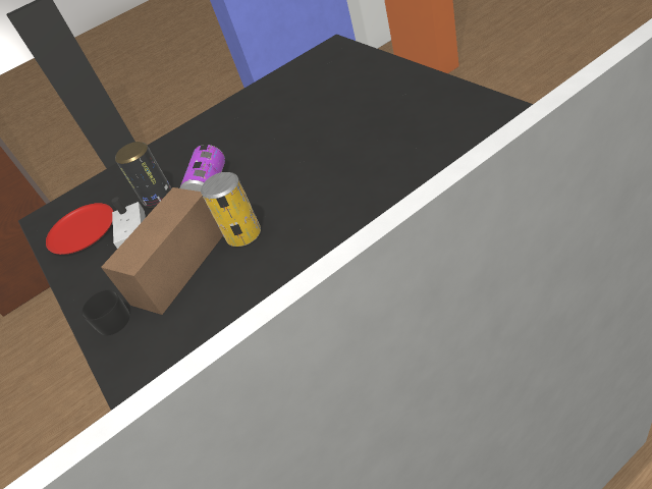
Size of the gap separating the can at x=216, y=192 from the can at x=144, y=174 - 19.5 centimetres
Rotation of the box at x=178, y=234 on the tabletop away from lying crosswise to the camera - 63 deg
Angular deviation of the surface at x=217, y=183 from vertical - 90 deg
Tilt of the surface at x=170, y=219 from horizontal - 0 deg
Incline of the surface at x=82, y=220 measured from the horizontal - 0 deg
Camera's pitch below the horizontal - 43 deg
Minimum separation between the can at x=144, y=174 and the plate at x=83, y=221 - 6.0 centimetres
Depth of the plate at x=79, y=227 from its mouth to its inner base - 0.8 centimetres
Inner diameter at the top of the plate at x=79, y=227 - 14.3 centimetres
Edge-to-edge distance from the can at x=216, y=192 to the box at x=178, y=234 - 0.7 centimetres
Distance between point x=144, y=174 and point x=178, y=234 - 22.6 centimetres
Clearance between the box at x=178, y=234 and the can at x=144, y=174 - 11.9 centimetres
